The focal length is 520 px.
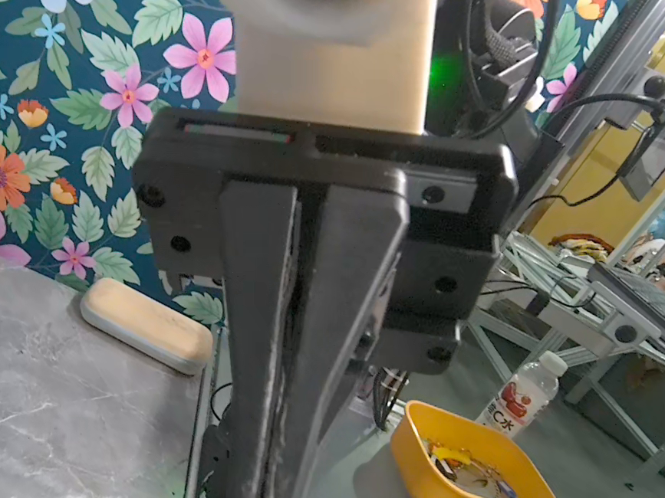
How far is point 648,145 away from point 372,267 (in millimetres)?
564

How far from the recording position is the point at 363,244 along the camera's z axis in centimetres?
12.6

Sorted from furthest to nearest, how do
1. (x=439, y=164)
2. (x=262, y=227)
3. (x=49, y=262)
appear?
(x=49, y=262), (x=439, y=164), (x=262, y=227)

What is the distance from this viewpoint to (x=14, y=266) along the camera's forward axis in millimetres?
631

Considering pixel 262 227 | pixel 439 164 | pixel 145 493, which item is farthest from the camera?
pixel 145 493

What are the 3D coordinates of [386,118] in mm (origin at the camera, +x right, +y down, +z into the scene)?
(15, -36, 161)

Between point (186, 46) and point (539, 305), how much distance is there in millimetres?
596

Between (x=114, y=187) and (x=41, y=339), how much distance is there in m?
0.226

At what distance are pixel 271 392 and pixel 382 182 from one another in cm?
5.8

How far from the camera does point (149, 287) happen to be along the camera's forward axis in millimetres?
751

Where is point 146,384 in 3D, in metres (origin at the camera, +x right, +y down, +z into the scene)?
(-0.229, 0.155, 0.593)

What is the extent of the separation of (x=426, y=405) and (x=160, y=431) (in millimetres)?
409

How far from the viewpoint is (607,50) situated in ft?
2.252

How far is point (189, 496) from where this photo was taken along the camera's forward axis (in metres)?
0.495

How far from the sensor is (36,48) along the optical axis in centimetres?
61.1

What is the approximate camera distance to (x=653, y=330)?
64.3 cm

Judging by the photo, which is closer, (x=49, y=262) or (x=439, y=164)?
(x=439, y=164)

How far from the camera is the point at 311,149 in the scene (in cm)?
14.2

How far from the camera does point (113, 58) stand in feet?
2.061

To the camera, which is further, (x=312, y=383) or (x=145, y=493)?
(x=145, y=493)

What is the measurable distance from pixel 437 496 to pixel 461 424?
16.8cm

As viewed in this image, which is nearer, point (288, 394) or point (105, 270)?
point (288, 394)

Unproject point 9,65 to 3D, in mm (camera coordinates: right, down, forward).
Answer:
(-410, -217, 613)
